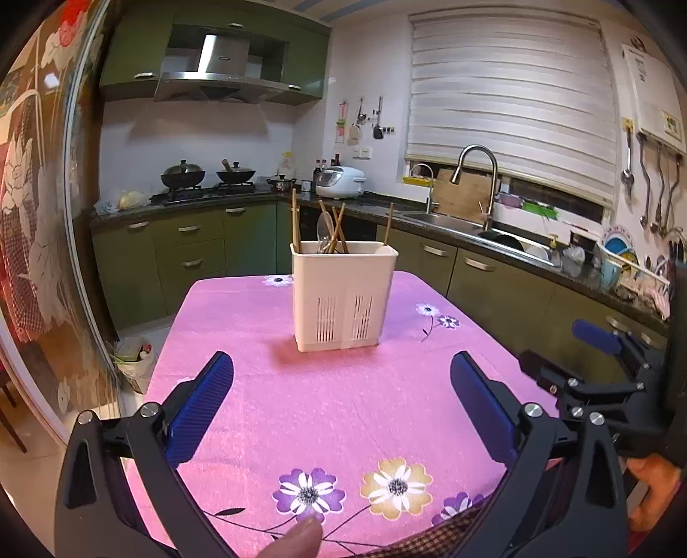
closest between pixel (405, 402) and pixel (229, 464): pixel (229, 464)
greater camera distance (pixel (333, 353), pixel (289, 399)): pixel (333, 353)
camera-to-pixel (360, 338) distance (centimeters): 40.6
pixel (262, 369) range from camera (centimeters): 35.1
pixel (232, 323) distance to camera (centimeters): 44.3
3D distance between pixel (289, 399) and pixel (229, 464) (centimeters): 11.7
